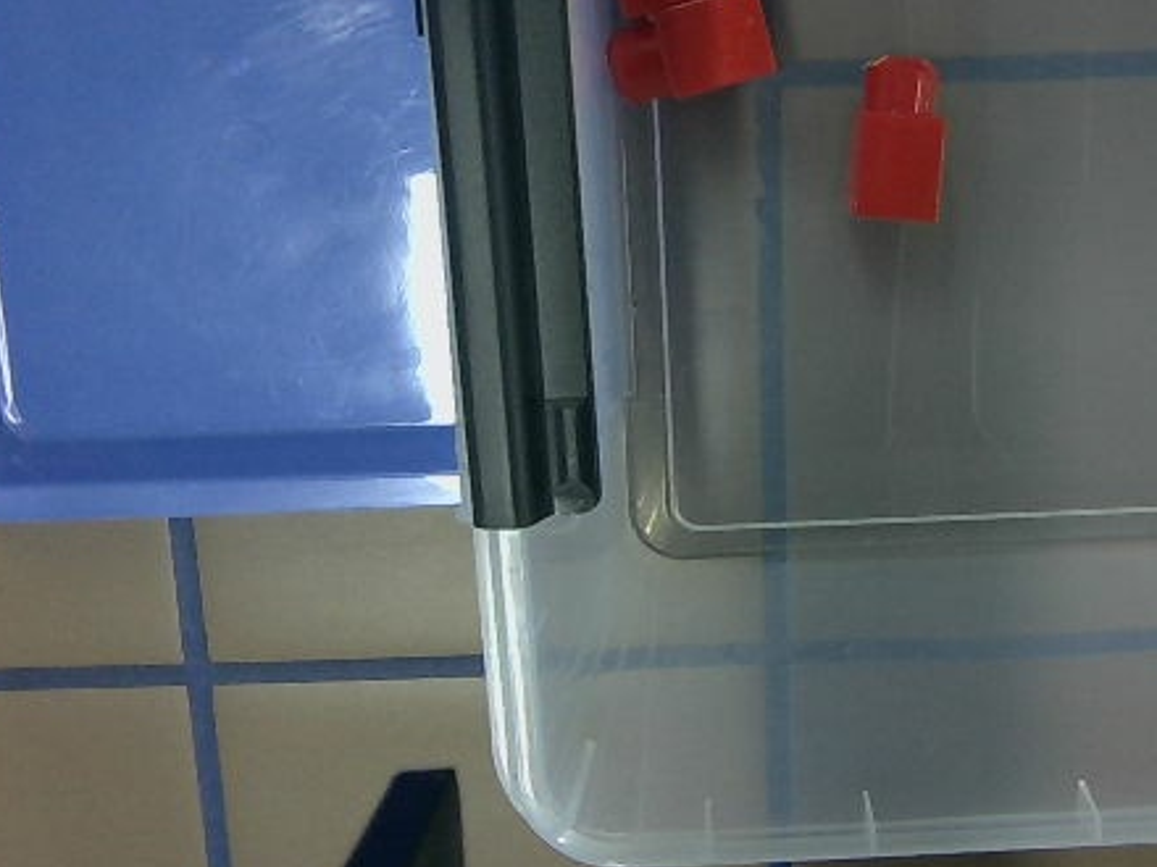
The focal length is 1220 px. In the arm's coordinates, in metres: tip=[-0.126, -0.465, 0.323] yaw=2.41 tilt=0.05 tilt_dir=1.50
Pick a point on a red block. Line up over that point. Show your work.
Red block: pixel (895, 151)
Going straight down, the gripper lands at: (740, 371)
Offset right in the image ≈ 0.056 m
Offset up in the image ≈ 0.085 m
Image right, in the arm's axes = (cos(yaw), sin(yaw)) = (cos(2.41), sin(2.41)) = (-0.744, 0.668)
Image up, in the arm's axes = (-sin(yaw), cos(yaw)) = (-0.668, -0.744)
Move = offset right × image right + offset up × image up = 0.056 × (-0.744, 0.668) + 0.085 × (-0.668, -0.744) = (-0.098, -0.026) m
New position = tip + move = (-0.126, -0.465) + (-0.098, -0.026) = (-0.224, -0.491) m
Length of the move = √((-0.098)² + (-0.026)²) = 0.101 m
Lined up already (within 0.02 m)? 0.101 ≥ 0.02, so no
